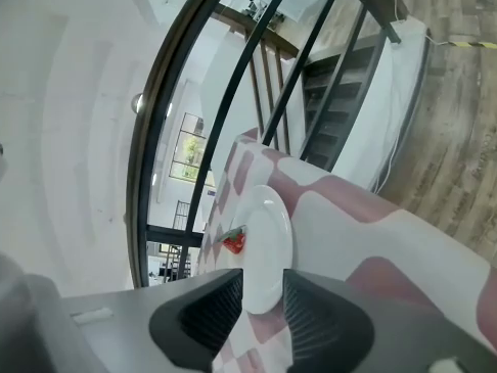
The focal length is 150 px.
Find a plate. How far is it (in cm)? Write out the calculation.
Position in the image: (267, 237)
Endpoints: (257, 185), (272, 308)
Span in the image = sqrt((272 - 257)**2 + (308 - 185)**2) = 124 px
True span ~ 14.9 cm
Depth = focal length * true span / span in the image = 150 * 14.9 / 124 = 18.0 cm
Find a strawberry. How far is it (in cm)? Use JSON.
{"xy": [234, 241], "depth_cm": 22.6}
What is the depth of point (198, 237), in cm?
64.7
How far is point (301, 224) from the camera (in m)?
0.135
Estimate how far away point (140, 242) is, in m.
0.530
